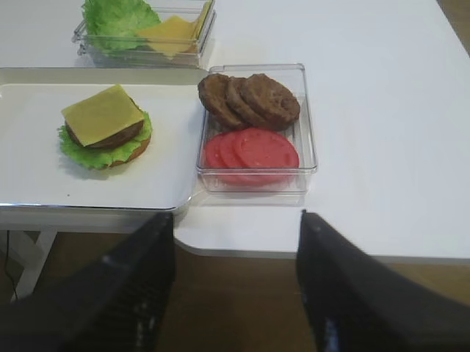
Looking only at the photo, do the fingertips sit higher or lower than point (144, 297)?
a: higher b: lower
a
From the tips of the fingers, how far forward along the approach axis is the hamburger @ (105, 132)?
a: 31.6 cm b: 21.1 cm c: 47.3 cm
a
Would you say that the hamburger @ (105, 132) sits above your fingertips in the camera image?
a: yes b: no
a
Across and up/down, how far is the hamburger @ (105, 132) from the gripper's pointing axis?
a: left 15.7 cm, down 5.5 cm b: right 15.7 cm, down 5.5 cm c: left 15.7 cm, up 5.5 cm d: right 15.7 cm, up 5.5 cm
a
